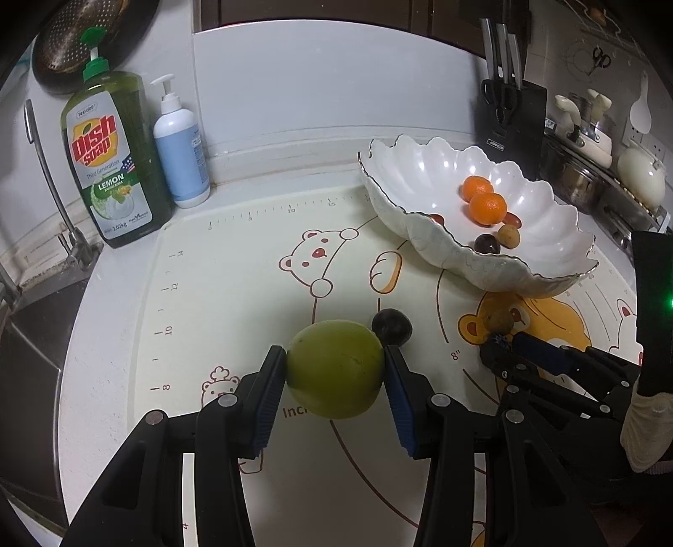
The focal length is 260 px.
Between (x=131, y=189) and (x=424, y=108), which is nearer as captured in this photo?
(x=131, y=189)

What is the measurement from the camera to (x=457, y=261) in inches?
6.77

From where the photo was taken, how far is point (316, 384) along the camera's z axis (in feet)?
0.32

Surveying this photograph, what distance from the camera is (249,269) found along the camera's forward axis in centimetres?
22.5

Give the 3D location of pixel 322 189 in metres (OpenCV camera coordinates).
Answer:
(-0.014, -0.126, 0.323)

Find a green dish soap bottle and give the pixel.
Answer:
(112, 160)

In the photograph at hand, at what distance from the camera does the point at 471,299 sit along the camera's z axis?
0.675 ft

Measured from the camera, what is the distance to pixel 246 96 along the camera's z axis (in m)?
0.28

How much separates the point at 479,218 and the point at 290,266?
0.22 metres

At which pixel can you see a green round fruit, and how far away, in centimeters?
(335,368), 9.8 centimeters

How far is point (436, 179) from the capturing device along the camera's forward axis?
12.62 inches

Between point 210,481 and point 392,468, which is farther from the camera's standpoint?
point 392,468

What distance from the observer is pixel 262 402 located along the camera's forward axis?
7.6 cm

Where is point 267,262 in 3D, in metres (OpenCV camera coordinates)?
(-0.060, -0.021, 0.231)

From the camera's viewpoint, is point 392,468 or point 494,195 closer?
point 392,468

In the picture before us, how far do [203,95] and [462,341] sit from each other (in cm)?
42.3

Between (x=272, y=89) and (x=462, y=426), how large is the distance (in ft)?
1.35

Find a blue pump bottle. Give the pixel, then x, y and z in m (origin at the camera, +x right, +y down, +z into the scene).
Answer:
(179,147), at (-0.186, -0.167, 0.239)

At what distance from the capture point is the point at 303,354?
0.341ft

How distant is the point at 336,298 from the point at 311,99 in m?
0.31
